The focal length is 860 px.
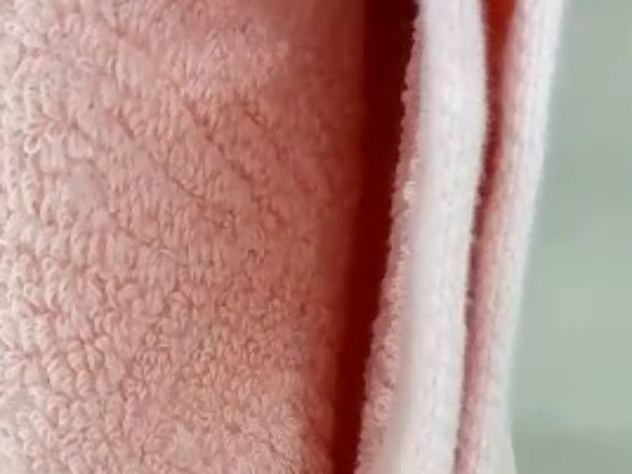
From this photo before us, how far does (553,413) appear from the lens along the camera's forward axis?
0.51 meters

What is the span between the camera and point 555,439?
50.8 cm

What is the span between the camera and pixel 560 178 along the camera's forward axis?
1.617 feet

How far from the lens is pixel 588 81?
1.587ft

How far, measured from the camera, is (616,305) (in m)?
0.49

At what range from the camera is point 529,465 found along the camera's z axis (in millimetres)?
513

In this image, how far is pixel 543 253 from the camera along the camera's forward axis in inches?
19.66

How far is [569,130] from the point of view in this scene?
489mm

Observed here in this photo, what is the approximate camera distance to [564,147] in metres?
0.49
